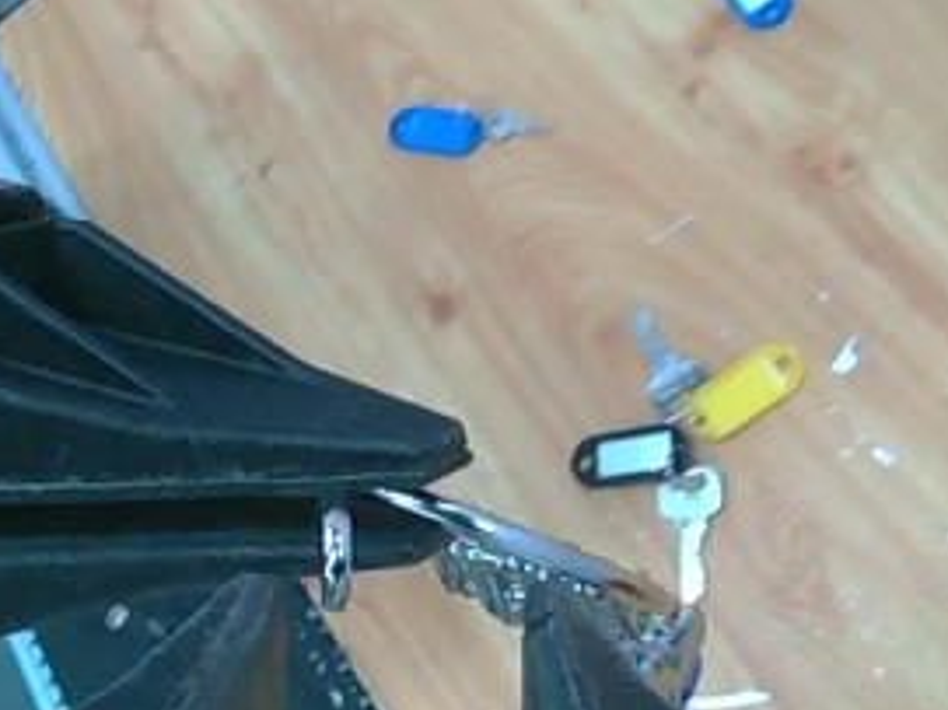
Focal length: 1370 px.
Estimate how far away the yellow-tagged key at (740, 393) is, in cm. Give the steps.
Physical size ≈ 5.1 cm
Edge pixels: (689, 428), (800, 354)
Size in pixels = √((800 − 689)² + (428 − 354)²) = 133 px
Depth = focal length × physical size / size in pixels = 1370 × 5.1 / 133 = 52.5 cm
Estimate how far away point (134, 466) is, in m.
0.175
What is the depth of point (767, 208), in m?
0.552
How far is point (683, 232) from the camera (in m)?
0.562
